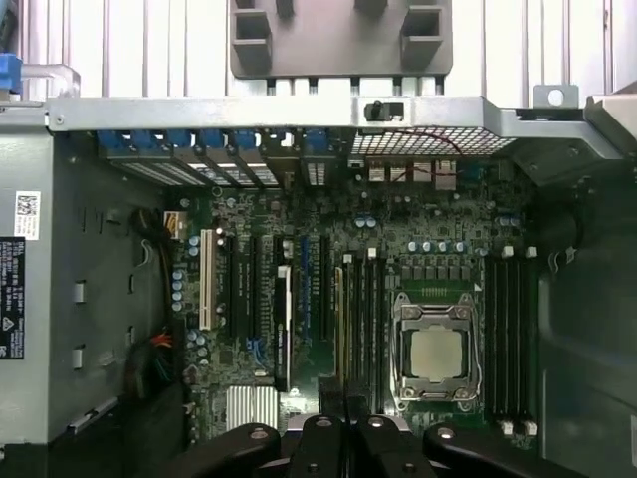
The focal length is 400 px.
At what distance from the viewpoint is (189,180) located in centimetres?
32.1

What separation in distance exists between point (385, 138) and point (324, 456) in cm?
21.9

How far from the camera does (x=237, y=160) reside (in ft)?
0.841

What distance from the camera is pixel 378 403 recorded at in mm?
341

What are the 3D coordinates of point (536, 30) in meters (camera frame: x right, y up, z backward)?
(0.209, 0.203, -0.370)

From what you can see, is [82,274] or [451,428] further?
[82,274]

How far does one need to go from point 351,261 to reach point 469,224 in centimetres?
10.9

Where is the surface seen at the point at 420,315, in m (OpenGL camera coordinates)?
(0.090, -0.061, -0.342)

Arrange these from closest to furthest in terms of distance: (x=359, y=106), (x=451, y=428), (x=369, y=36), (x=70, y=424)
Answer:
(x=451, y=428) → (x=359, y=106) → (x=70, y=424) → (x=369, y=36)

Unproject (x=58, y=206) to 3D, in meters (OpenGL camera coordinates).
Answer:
(-0.139, 0.021, -0.210)

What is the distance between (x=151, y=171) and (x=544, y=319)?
34.0cm

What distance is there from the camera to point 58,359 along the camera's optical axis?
212 mm

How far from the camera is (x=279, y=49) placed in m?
0.368

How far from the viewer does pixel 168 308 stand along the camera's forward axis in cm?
34.7

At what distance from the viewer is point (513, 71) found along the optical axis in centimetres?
36.9

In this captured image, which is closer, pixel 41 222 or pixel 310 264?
pixel 41 222

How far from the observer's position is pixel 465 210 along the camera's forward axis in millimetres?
347

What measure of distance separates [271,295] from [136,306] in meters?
0.107

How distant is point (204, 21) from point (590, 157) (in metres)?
0.347

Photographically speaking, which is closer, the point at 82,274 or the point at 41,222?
the point at 41,222

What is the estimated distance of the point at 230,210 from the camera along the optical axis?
13.80 inches

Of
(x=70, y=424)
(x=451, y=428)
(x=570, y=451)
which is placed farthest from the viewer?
(x=570, y=451)

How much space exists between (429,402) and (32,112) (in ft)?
1.148
